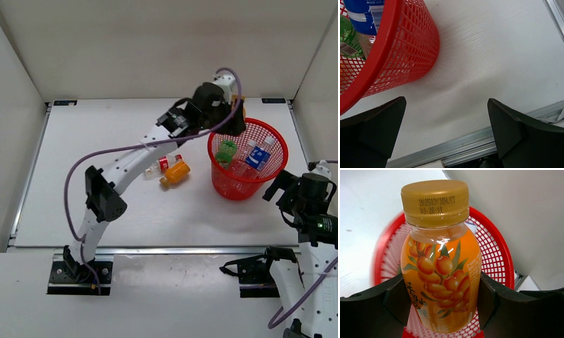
What distance is the held bottle located at [441, 268] from the camera at?
82 mm.
